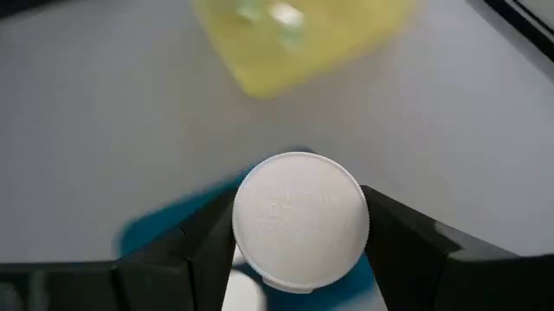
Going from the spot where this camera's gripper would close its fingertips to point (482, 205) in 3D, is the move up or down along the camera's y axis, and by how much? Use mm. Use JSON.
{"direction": "down", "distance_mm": 31}

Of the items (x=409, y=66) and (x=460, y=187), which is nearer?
(x=460, y=187)

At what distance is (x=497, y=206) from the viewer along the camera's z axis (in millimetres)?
267

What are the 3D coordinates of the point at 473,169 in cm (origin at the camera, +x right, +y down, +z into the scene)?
(20.0, 1.6, 28.3)

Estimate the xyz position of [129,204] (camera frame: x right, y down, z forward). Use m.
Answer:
(-0.159, 0.055, 0.307)

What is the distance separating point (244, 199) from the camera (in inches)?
3.72

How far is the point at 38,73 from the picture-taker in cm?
40.2

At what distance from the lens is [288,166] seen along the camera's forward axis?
99mm

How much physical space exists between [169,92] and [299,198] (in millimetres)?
319

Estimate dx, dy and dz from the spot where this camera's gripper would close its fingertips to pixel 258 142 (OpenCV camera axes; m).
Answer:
(-0.030, -0.031, 0.211)

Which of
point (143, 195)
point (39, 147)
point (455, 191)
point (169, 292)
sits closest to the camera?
point (169, 292)

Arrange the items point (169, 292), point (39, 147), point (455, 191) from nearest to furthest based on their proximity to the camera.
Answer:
point (169, 292) < point (455, 191) < point (39, 147)

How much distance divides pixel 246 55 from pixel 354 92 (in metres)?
0.149

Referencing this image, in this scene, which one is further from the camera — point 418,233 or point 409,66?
point 409,66

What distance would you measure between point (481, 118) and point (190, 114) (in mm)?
331

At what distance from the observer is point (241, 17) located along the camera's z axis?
402mm

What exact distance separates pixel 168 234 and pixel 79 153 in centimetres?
34.3

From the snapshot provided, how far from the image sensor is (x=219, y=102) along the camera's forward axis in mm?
349

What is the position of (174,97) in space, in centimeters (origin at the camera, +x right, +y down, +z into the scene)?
(-12.8, -7.2, 35.9)

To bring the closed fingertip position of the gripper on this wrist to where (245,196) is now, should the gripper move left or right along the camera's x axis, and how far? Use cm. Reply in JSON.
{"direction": "left", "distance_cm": 2.1}

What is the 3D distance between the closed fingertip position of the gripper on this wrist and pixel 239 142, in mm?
223

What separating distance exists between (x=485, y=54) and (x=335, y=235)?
1.198ft

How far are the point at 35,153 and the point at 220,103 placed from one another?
23.8cm

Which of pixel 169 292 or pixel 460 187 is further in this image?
pixel 460 187

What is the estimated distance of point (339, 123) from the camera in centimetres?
32.0

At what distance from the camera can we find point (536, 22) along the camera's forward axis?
33.0 cm

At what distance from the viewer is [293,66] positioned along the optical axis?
1.168 ft
